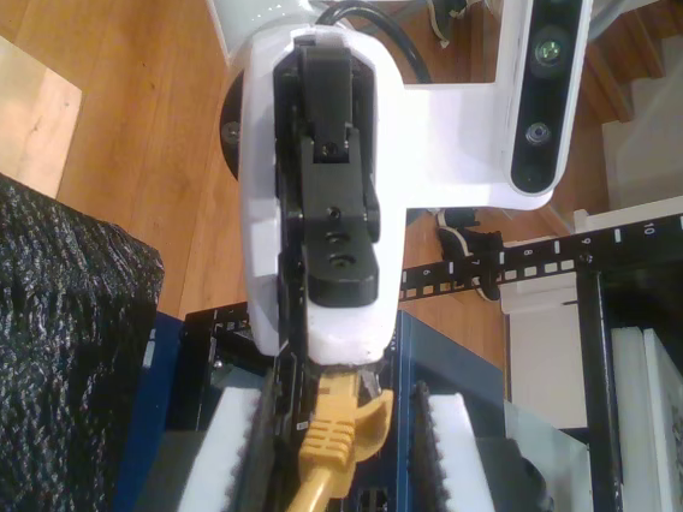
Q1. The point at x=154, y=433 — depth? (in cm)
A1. 71

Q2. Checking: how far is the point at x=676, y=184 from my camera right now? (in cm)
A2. 380

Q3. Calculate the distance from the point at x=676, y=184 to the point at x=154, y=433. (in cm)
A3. 367

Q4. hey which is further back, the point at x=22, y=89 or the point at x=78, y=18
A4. point at x=78, y=18

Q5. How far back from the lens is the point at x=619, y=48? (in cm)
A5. 414

